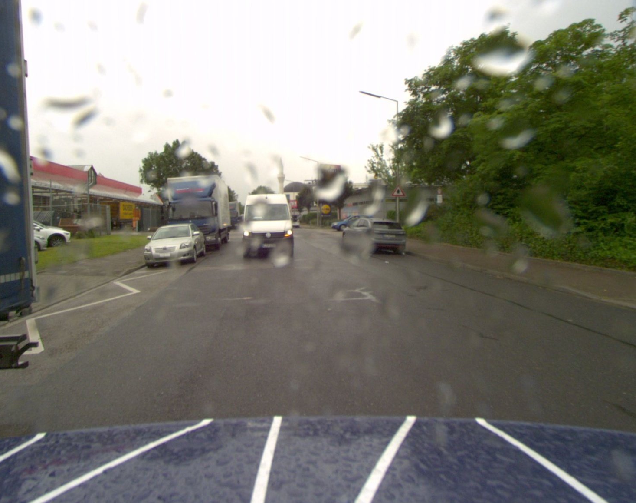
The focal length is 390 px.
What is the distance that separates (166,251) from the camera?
12.9 metres

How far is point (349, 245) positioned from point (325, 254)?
2.59 meters

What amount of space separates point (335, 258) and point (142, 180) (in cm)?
3719

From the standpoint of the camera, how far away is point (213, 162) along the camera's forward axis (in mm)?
47195

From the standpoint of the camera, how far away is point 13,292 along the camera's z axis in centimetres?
263

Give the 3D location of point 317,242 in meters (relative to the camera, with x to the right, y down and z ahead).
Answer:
(-0.18, -0.63, 24.39)

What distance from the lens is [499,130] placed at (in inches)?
565

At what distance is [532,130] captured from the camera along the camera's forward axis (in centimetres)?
1458

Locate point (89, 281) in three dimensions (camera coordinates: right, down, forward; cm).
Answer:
(-660, 86, 1079)

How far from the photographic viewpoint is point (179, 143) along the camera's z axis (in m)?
45.8

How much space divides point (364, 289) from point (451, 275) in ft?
12.9

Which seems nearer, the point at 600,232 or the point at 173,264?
the point at 600,232

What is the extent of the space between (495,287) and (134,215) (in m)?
54.6

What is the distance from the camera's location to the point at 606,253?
10841mm

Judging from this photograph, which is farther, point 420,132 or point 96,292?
point 420,132

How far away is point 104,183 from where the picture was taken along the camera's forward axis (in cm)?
6578

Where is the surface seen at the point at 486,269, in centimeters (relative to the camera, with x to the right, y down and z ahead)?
(498, 50, 1267)

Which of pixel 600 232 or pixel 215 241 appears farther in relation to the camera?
pixel 215 241

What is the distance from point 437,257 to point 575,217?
496 cm

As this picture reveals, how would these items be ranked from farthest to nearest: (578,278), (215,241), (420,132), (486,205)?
(420,132), (215,241), (486,205), (578,278)

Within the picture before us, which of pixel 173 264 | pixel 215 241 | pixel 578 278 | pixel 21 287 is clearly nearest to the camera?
pixel 21 287

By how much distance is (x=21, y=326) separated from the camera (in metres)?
2.42

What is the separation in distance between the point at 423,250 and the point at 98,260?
549 inches
